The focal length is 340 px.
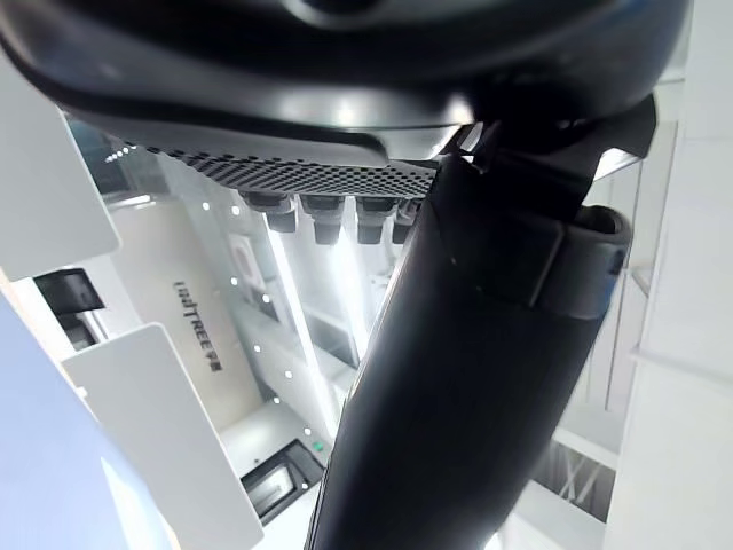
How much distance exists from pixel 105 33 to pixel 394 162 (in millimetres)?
50

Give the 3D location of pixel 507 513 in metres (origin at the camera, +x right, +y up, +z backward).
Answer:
(0.023, -0.039, -0.060)

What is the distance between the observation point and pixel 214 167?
0.078 m

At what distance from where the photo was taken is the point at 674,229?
3.959 ft

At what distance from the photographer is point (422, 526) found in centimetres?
6.0

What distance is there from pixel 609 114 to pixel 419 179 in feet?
0.150

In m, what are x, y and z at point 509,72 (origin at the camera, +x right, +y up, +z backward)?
(0.016, 0.027, -0.042)

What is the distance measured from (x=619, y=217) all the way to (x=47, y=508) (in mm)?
239

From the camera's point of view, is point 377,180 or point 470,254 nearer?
point 470,254

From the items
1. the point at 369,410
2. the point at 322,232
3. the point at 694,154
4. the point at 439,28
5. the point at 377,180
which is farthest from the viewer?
the point at 694,154

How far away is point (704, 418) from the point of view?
4.131 ft

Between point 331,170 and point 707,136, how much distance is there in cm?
159.9

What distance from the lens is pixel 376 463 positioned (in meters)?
0.059

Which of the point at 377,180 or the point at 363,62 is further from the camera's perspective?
the point at 377,180

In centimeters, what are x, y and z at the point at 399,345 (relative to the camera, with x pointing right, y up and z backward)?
(0.3, -0.9, -5.6)

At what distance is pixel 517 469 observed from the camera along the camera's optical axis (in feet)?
0.187

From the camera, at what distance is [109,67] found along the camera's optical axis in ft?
0.127

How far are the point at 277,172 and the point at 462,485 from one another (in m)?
0.074

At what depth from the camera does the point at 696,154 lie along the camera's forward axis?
1.143 m

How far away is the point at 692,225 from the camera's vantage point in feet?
3.838

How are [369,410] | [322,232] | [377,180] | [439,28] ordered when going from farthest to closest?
[322,232] → [377,180] → [369,410] → [439,28]

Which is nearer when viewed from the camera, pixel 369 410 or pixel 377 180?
pixel 369 410

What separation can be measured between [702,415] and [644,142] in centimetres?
174.8
